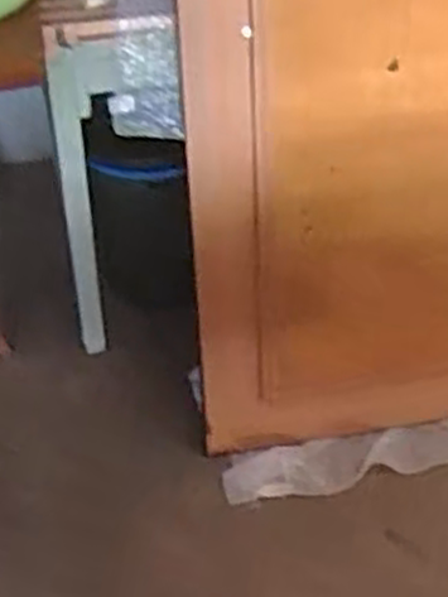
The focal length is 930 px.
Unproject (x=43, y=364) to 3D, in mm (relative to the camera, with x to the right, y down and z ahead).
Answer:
(-404, 146, 2055)

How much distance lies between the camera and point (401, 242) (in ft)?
5.587

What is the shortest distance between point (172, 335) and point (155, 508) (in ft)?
1.369

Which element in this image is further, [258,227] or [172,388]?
[172,388]

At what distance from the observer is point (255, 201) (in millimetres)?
1660

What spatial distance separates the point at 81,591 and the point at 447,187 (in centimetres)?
96.7

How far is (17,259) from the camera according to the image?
7.490ft

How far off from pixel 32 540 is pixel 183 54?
2.963 ft

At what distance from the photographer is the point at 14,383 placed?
199.2 cm

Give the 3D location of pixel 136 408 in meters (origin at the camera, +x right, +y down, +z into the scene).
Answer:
(-0.181, 0.228, 1.910)

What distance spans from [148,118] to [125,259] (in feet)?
1.376

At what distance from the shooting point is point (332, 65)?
1.570 m

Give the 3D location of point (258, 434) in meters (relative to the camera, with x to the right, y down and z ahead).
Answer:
(0.066, 0.261, 1.770)

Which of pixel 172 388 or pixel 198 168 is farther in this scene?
pixel 172 388

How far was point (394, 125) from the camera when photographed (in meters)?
1.638

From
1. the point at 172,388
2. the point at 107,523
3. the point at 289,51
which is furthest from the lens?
the point at 172,388

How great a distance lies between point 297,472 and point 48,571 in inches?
19.63

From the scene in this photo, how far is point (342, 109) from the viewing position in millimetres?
1605

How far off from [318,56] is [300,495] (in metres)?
0.770

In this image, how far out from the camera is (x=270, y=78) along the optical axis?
5.200ft

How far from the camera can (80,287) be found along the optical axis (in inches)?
79.24

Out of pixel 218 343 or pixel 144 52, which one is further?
pixel 218 343

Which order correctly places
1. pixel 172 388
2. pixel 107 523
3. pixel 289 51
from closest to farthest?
pixel 289 51
pixel 107 523
pixel 172 388
